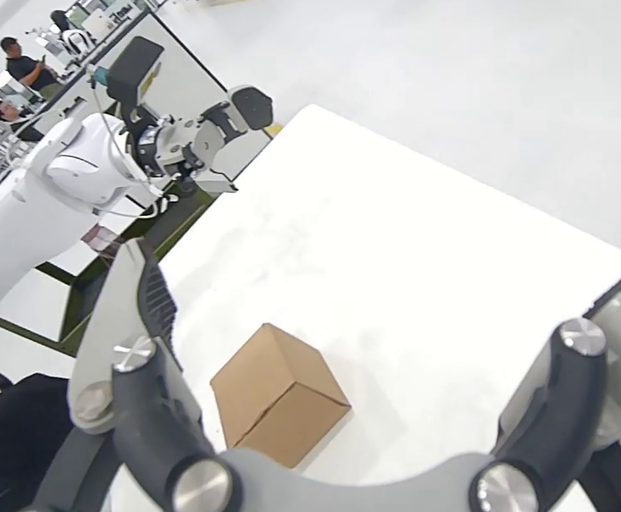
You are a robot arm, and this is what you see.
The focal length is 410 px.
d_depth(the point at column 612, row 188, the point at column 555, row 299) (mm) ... 595
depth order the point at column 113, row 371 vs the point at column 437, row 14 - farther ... point at column 437, row 14
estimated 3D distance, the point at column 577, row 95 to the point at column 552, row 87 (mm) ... 103
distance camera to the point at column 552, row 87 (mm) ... 1178
